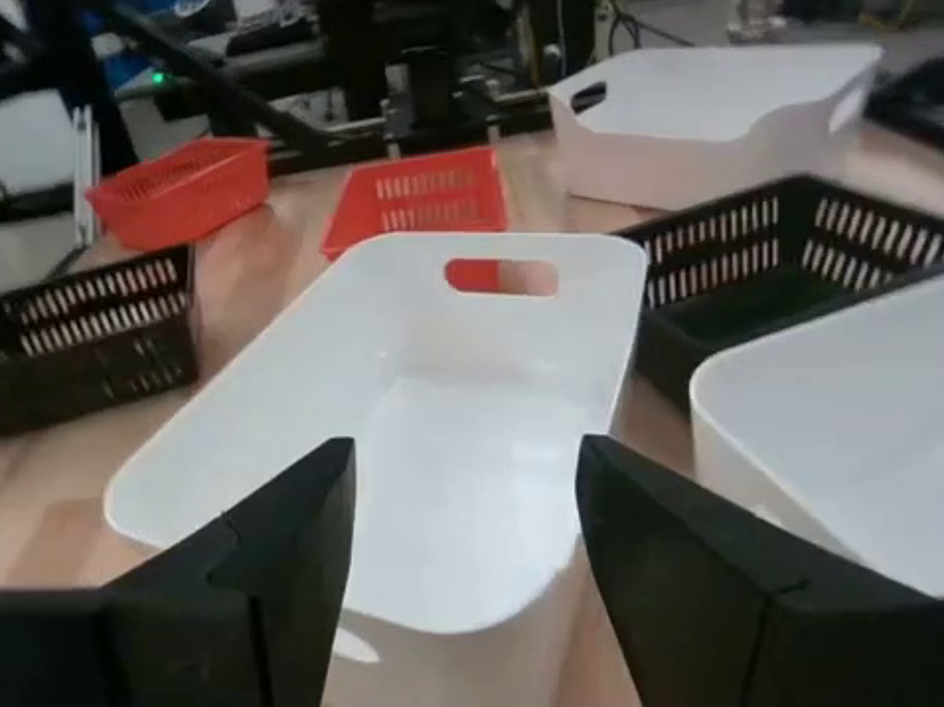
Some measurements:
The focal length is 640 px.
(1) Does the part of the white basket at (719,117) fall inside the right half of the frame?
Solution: Yes
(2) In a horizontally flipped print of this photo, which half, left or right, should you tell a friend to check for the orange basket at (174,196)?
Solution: Right
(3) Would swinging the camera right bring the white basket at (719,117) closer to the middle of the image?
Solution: Yes
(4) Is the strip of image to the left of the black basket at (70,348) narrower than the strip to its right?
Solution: Yes
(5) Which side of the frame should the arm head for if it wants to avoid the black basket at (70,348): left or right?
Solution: Right
